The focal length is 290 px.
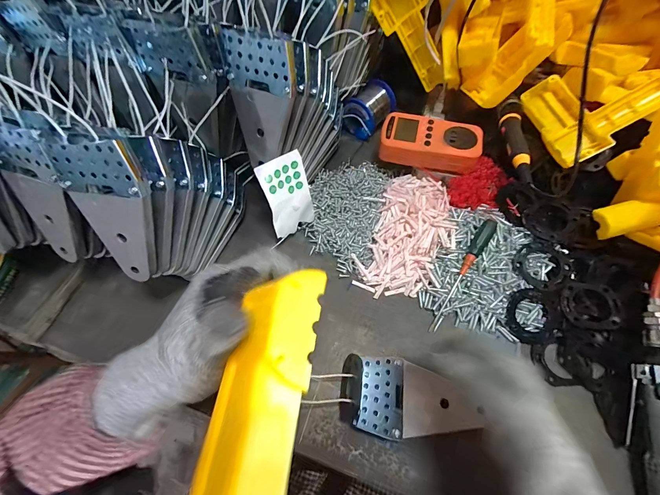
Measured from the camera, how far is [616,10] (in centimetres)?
36.6

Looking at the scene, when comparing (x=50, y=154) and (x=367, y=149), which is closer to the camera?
(x=50, y=154)

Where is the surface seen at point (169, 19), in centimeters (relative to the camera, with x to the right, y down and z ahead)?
(-14.3, -20.3, 26.0)

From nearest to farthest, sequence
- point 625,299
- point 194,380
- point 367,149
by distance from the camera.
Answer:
point 194,380 → point 625,299 → point 367,149

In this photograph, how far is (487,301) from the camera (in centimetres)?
33.7

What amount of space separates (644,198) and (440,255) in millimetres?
205

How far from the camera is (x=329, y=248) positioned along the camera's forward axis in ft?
1.240

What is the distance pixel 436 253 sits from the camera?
35.6 cm

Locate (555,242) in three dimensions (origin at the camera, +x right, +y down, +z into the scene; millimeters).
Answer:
(272, -5, 352)

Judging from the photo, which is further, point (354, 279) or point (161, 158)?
point (354, 279)

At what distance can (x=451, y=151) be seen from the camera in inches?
14.61

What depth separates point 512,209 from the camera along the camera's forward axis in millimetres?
368

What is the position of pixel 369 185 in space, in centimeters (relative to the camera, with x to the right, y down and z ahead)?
(5.4, -8.5, 40.2)

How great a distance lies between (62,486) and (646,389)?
0.464 meters

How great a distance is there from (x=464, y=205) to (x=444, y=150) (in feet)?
0.245

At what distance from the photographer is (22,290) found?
0.366m

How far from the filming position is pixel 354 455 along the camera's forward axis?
0.279 metres

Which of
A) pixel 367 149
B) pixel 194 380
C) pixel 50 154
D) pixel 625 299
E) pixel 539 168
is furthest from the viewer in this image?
pixel 367 149

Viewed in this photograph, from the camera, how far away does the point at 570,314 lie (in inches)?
12.57

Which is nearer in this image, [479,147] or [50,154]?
[50,154]

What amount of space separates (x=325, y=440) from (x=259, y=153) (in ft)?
1.002

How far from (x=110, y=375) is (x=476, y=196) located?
0.402 m

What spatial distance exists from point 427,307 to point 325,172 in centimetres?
23.6
